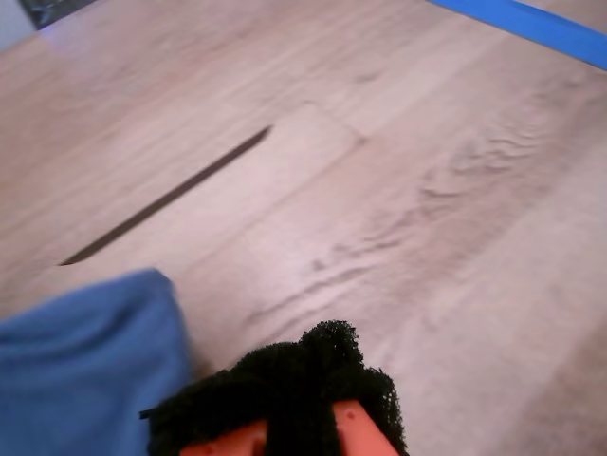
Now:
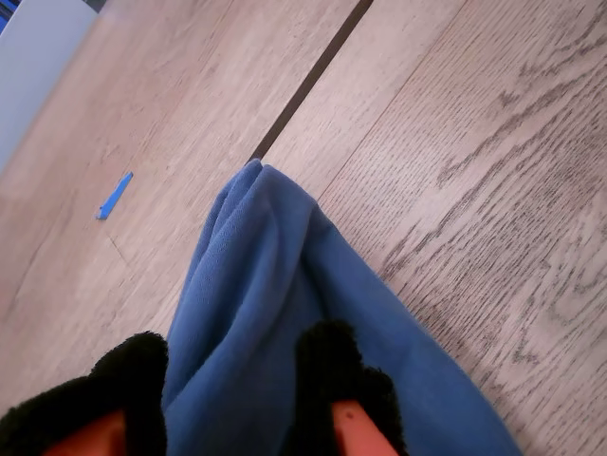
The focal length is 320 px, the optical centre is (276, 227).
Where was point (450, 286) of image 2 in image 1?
hidden
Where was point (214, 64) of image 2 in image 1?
[113, 131]
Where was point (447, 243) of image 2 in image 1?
hidden
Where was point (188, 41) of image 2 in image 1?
[100, 99]
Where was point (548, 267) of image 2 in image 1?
hidden
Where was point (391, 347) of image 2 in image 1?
out of view
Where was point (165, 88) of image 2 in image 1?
[55, 134]
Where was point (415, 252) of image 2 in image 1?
hidden
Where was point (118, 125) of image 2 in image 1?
out of view
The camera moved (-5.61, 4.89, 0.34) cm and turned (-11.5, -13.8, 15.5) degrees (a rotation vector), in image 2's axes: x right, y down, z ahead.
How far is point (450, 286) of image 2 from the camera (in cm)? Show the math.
Same point in image 1: hidden, so can't triangulate
Depth by eye ≈ 19.0 cm
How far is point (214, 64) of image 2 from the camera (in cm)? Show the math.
Same point in image 1: (113, 131)
Lens distortion: small
With the camera's turn undone = (113, 131) rotated by (11.5, 13.8, -15.5) degrees = (166, 107)
Disparity in x = 166 − 214 = -48 px
Pixels from centre = 166 − 276 = -110 px
Depth = (focal length × move right − pixels from centre × move ahead) ÷ disparity = (320 × (-5.61) − (-110) × 0.34) ÷ (-48) = (-1795.2 − (-37.4)) ÷ (-48) = -1757.8 ÷ (-48) = 36.6 cm
